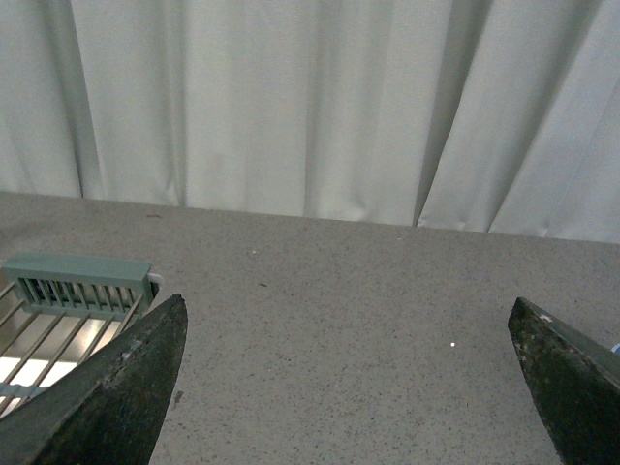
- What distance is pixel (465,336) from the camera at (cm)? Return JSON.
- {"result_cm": 45.9}
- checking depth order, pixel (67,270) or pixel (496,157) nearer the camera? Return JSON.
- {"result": "pixel (67,270)"}
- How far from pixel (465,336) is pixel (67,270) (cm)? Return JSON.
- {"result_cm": 50.6}
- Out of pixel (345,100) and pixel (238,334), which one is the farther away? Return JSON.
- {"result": "pixel (345,100)"}
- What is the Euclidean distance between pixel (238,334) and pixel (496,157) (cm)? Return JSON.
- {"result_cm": 45.8}
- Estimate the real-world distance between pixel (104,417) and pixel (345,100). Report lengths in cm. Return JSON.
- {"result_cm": 53.7}
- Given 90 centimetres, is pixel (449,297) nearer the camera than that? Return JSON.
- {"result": true}
